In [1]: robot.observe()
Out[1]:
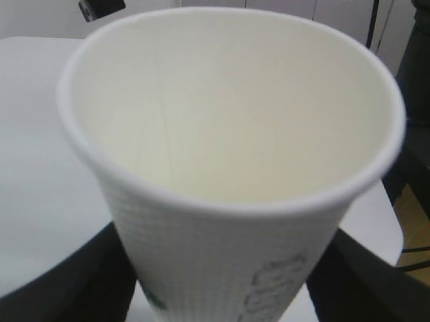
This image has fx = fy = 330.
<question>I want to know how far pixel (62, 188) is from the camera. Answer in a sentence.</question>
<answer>It's about 0.332 meters away.</answer>
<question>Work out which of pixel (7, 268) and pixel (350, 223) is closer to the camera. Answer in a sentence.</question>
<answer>That would be pixel (7, 268).</answer>
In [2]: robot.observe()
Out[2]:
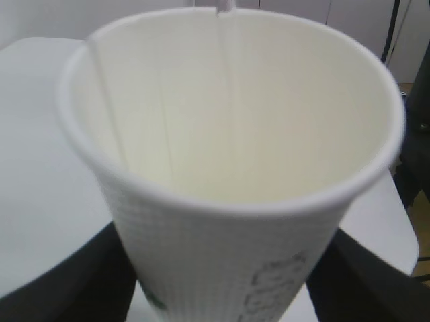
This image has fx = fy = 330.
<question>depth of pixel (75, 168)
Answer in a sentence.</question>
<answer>It's about 0.359 meters away.</answer>
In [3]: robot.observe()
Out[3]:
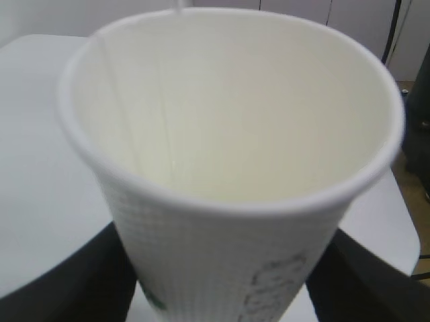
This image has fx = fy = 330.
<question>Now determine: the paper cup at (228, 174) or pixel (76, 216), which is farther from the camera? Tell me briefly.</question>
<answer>Pixel (76, 216), by depth.</answer>
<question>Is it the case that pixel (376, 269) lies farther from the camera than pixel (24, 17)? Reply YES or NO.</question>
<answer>NO</answer>
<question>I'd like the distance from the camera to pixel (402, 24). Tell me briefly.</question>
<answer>1.860 meters from the camera.</answer>
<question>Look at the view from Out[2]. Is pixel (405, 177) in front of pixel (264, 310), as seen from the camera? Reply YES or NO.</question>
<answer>NO</answer>
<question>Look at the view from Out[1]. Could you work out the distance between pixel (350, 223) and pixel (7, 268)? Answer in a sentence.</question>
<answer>They're about 0.289 meters apart.</answer>
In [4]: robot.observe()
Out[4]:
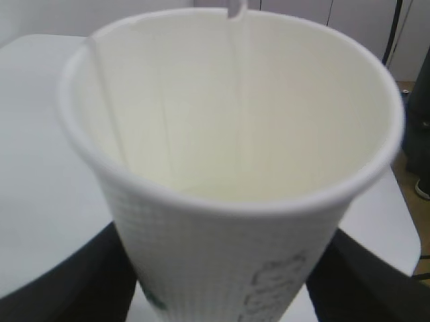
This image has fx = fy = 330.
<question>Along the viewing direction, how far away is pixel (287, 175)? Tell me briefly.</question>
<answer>Estimated at 0.129 meters.</answer>
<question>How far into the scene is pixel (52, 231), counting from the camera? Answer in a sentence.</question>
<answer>It's 0.269 meters away.</answer>
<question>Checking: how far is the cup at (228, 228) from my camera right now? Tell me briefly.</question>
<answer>Close to 0.057 meters.</answer>
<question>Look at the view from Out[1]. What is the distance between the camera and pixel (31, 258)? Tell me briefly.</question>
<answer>Depth: 0.269 meters.</answer>
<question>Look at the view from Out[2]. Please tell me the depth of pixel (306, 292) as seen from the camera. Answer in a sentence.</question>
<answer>The depth is 0.249 meters.</answer>
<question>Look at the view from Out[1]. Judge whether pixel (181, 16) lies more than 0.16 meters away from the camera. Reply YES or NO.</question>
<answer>NO</answer>
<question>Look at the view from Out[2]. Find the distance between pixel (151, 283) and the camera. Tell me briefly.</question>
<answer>0.088 meters from the camera.</answer>
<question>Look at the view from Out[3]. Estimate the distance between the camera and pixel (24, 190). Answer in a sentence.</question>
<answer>Its depth is about 0.304 meters.</answer>
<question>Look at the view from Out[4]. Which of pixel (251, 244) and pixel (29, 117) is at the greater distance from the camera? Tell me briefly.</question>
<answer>Pixel (29, 117).</answer>
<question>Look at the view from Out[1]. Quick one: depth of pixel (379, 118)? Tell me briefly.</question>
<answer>Around 0.076 meters.</answer>
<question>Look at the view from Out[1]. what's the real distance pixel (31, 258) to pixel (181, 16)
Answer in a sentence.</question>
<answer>I'd say 0.252 meters.</answer>
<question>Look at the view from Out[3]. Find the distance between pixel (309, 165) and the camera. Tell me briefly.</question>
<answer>0.116 meters or so.</answer>
